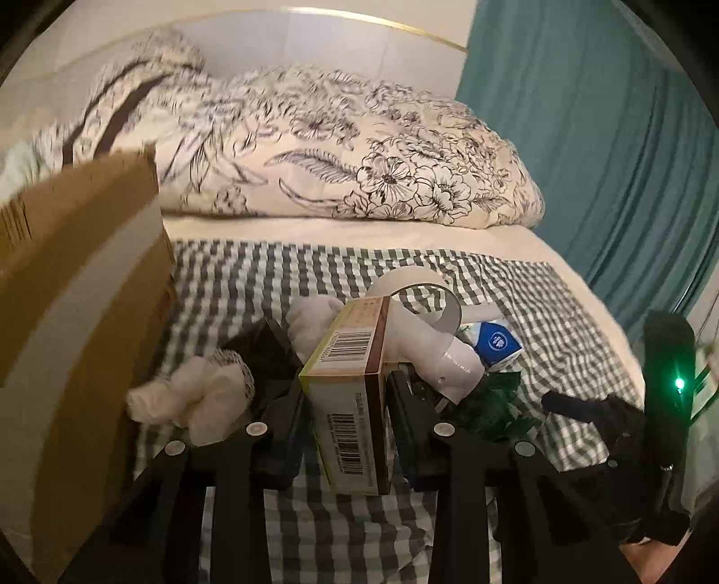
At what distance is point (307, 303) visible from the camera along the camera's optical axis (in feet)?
0.717

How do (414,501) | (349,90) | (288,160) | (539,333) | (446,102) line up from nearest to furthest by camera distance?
(414,501) → (539,333) → (288,160) → (349,90) → (446,102)

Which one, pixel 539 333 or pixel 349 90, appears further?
pixel 349 90

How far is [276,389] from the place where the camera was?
0.171 m

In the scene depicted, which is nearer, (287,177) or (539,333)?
(539,333)

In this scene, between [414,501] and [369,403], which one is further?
[414,501]

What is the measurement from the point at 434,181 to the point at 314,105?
9.48 inches

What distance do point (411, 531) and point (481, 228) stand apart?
539 millimetres

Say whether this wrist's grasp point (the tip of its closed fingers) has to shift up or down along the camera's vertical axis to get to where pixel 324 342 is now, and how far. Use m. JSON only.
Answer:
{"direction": "up", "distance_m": 0.020}

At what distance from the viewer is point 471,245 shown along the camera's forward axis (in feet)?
1.451

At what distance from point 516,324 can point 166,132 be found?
53.2cm

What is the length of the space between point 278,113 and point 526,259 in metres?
0.504

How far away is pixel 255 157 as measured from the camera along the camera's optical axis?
32.6 cm

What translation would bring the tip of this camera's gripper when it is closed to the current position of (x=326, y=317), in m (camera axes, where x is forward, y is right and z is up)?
(0.078, -0.017, 0.028)

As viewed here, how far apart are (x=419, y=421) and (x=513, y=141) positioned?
1507 mm

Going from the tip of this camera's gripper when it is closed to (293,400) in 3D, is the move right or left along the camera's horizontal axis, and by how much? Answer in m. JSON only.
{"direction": "left", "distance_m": 0.019}

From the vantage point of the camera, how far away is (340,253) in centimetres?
35.4

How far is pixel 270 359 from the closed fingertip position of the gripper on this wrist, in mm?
72

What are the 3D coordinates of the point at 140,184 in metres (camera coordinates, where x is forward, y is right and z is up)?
(0.135, -0.142, 0.084)

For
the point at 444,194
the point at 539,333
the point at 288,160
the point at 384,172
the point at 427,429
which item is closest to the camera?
the point at 427,429

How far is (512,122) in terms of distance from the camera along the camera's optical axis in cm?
94.2

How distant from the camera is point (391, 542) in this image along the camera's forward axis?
0.120 meters

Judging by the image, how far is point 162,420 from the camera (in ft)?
0.437

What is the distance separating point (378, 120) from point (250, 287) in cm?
41.4

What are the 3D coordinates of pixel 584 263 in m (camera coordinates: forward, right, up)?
(1.630, 1.929, 0.365)

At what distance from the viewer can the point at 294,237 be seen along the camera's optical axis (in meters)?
0.365

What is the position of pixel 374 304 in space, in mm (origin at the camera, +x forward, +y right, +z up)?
(168, 15, 3)
